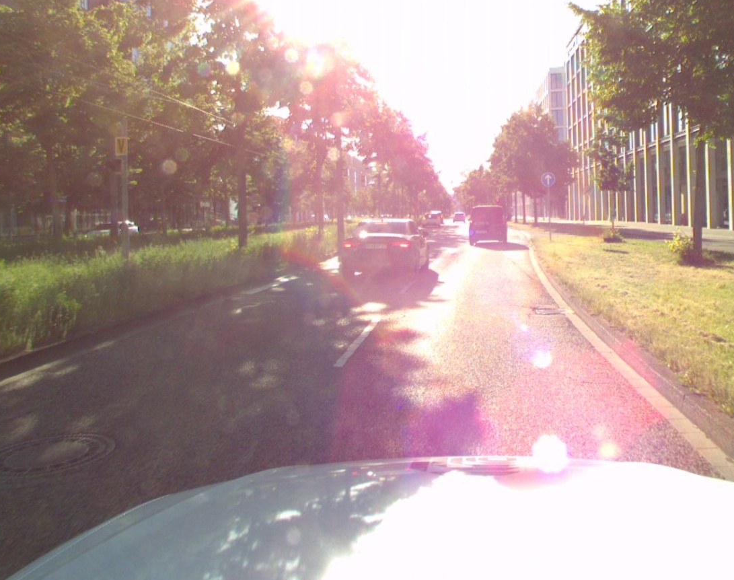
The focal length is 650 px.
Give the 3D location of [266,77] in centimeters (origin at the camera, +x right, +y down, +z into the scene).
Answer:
(-219, -474, 1471)

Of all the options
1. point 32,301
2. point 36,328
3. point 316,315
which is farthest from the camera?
point 316,315

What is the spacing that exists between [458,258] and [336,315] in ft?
36.2

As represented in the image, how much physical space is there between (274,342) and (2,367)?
105 inches

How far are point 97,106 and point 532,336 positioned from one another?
27919mm

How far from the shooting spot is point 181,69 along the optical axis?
50.0ft

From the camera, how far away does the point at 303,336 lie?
8.38m

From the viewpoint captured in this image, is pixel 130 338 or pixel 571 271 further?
pixel 571 271

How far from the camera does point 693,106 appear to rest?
47.5 feet

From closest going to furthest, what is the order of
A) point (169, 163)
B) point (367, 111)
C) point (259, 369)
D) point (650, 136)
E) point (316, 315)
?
point (259, 369) → point (316, 315) → point (367, 111) → point (169, 163) → point (650, 136)

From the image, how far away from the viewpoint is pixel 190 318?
1003cm

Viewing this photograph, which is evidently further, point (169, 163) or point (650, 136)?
point (650, 136)

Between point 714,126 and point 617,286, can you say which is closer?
point 617,286

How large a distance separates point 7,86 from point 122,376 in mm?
23185

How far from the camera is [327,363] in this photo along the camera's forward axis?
22.8 feet

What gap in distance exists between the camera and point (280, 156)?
59088 mm

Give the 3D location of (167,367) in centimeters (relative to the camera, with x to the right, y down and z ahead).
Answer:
(-192, 72, 695)

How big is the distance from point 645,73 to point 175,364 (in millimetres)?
12971

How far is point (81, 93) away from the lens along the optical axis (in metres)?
30.4

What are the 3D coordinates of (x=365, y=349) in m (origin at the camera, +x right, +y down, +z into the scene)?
(0.03, 0.63, 7.41)

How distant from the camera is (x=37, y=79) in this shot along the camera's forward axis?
2584cm

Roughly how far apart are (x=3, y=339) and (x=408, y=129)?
41.2 meters

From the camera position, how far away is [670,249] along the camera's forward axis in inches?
765
